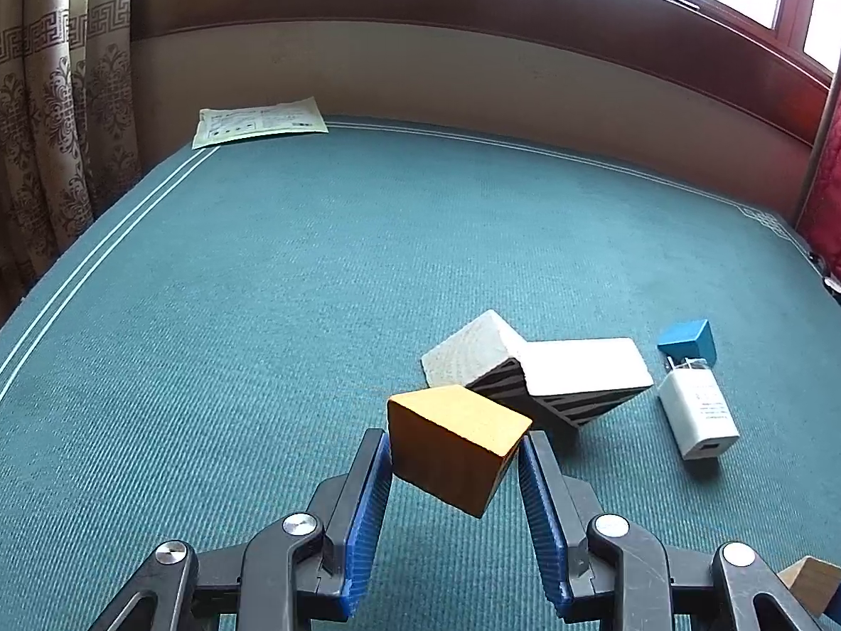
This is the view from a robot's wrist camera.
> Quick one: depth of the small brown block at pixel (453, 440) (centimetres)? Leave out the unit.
9.8
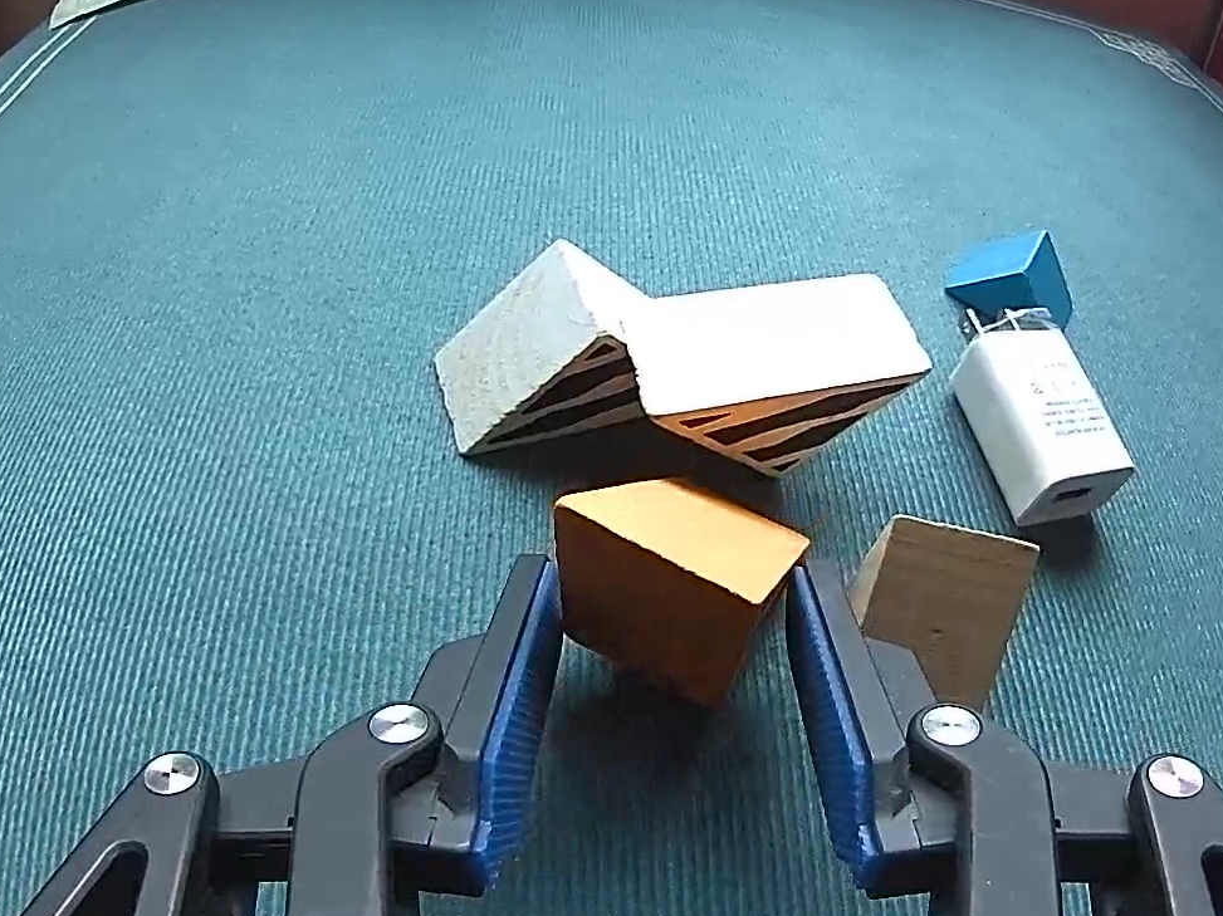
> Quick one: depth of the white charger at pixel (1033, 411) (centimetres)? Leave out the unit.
15.9
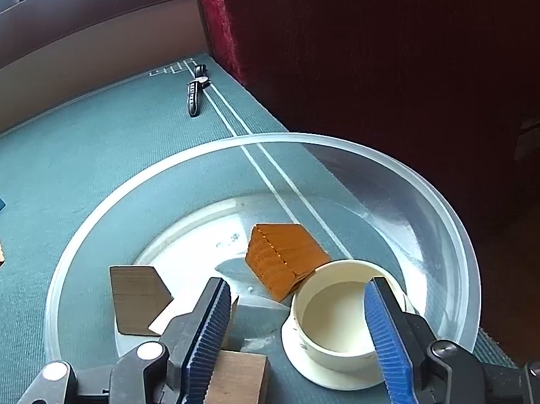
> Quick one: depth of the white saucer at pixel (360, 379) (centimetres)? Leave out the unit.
13.1
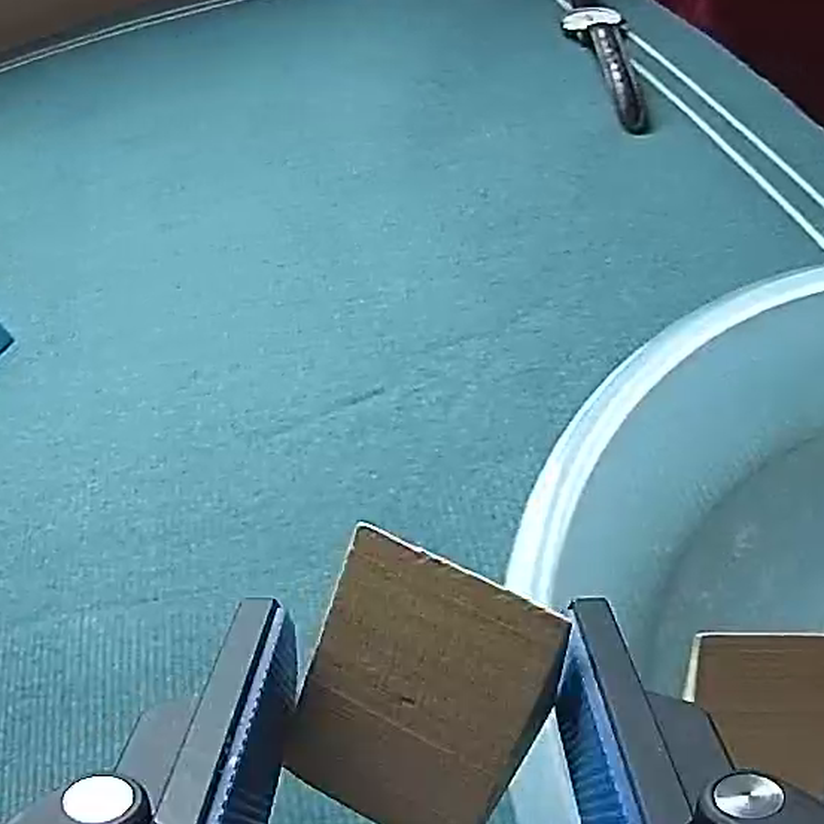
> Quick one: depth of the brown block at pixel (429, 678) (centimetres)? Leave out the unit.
10.8
